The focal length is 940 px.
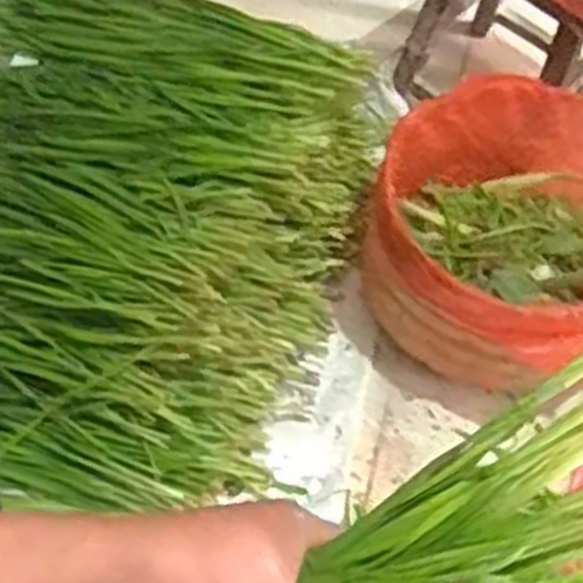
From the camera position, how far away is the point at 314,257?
102.3 centimetres

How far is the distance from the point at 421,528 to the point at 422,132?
2.020 ft

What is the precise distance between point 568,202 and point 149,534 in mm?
767

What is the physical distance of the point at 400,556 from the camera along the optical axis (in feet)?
1.354

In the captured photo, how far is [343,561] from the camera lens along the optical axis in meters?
0.422

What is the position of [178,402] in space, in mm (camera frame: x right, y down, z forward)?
(-111, 107, 909)

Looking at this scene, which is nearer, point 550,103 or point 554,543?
point 554,543

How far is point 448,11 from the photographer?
3.594 feet

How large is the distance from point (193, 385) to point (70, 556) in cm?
51.8

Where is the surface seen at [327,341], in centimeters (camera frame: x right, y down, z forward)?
(3.7, 5.4, 102.9)

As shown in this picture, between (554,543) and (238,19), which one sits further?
(238,19)

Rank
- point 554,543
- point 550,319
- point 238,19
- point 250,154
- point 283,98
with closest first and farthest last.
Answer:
point 554,543 → point 550,319 → point 250,154 → point 283,98 → point 238,19

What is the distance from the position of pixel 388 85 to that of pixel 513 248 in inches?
12.07

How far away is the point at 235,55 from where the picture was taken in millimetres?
1130

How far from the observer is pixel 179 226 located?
899mm

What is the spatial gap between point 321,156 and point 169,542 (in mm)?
679

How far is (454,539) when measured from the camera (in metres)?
0.410

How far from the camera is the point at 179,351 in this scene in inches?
34.33

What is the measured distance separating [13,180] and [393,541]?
2.331 ft

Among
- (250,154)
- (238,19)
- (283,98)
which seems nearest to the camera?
(250,154)

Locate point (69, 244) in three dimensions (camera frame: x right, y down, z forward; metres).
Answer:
(-0.220, -0.047, 0.917)

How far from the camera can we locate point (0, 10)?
1.215 meters

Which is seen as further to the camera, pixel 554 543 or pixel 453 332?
pixel 453 332
